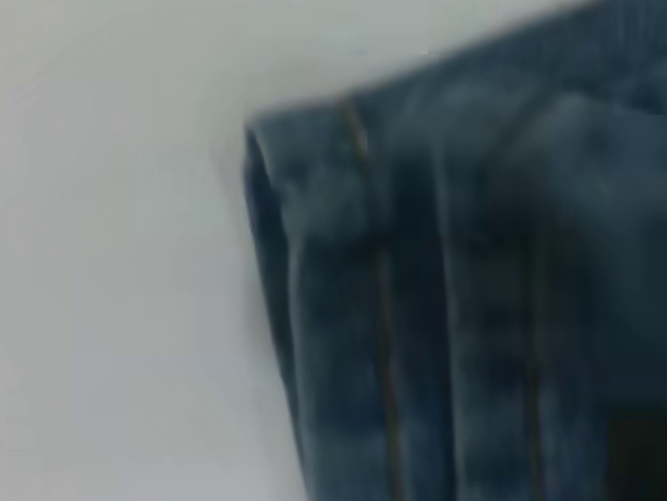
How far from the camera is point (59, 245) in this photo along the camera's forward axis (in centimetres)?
19.7

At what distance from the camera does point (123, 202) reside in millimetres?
197

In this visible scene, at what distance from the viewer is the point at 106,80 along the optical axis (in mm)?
201

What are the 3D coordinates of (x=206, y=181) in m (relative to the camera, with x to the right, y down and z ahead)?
(-0.022, -0.012, 0.197)

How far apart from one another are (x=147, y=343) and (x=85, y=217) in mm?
24

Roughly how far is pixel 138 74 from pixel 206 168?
0.021 meters

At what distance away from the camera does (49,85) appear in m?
0.202

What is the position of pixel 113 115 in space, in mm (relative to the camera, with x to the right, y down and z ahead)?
(-38, -23, 200)

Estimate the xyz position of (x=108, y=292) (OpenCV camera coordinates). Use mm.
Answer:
(-37, 7, 195)

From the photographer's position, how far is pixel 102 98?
0.201 meters

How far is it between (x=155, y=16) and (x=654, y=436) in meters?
0.121

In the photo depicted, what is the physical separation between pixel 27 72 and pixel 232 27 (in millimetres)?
36

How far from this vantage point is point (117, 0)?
0.671 ft

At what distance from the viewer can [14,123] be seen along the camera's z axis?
0.665 ft

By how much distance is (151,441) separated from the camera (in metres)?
0.194

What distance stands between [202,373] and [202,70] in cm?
5.2

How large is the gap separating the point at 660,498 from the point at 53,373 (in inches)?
4.69

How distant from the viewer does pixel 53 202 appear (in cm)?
19.8
